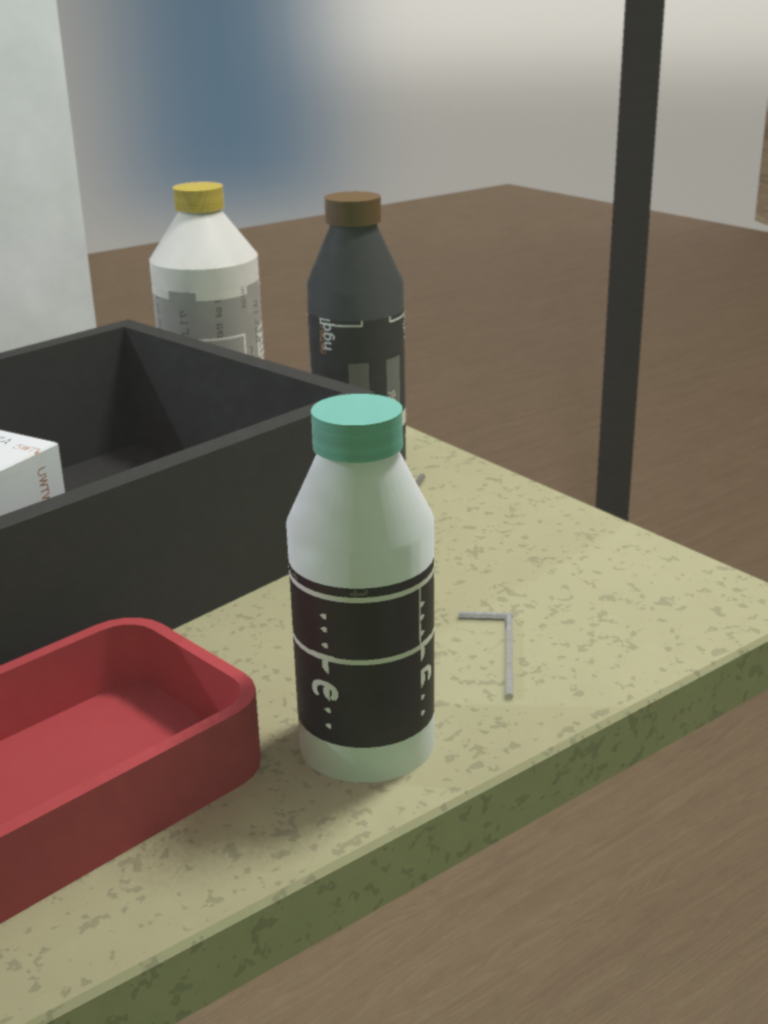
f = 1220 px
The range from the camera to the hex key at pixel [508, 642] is 51.2 centimeters.
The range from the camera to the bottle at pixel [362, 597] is 40.1 centimeters.
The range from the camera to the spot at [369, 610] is 40.3 centimeters.
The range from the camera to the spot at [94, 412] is 70.0 centimeters.
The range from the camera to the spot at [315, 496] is 40.0 centimeters.
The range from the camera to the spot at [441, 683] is 49.0 centimeters.
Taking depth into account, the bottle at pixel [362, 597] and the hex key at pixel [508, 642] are 12.9 centimeters apart.
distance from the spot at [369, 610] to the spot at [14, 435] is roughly 20.7 centimeters
